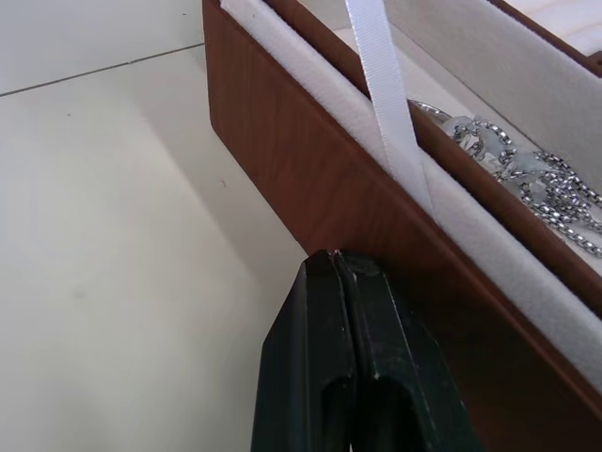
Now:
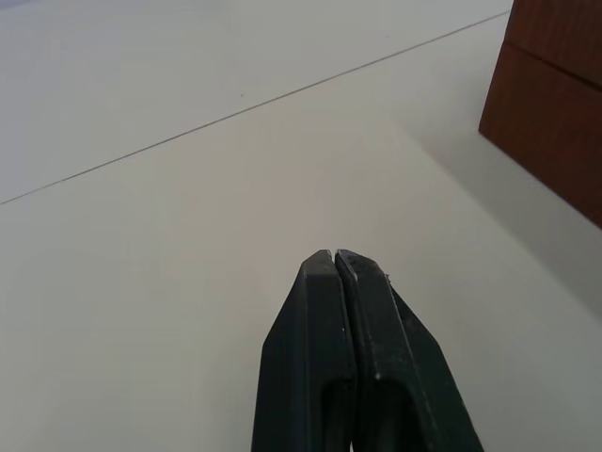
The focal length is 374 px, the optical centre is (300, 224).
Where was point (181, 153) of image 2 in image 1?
out of view
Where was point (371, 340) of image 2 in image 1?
on the gripper
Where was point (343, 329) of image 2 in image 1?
on the gripper
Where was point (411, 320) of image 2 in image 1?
on the gripper
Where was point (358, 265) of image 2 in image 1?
on the gripper
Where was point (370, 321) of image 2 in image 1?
on the gripper
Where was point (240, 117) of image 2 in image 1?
out of view
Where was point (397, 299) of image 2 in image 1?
on the gripper
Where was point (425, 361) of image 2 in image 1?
on the gripper
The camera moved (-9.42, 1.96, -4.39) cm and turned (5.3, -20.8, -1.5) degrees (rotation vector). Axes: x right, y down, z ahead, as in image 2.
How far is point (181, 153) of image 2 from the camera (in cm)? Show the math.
In image 1: out of view, so can't triangulate
Estimated depth ≈ 23.6 cm
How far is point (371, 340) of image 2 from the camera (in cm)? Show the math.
In image 1: it moves with the camera, so can't triangulate
Estimated depth ≈ 6.1 cm
